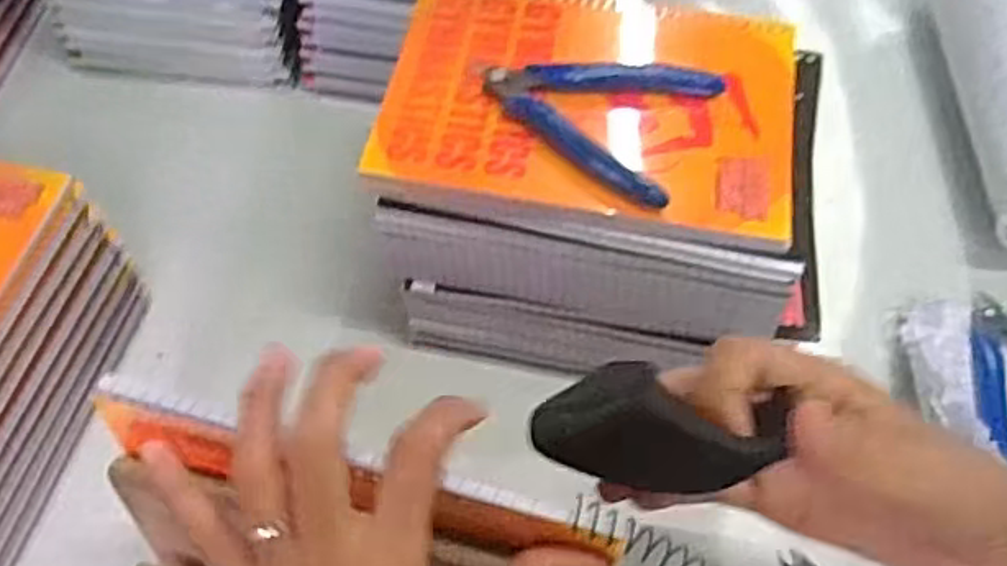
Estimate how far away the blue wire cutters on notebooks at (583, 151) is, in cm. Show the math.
Edge pixels: (482, 87), (726, 87)
Real span: about 12.0 cm
Apparent span = 726 - 482 = 244 px
Focal length: about 910 px
Depth = focal length * real span / apparent span = 910 * 12.0 / 244 = 44.8 cm
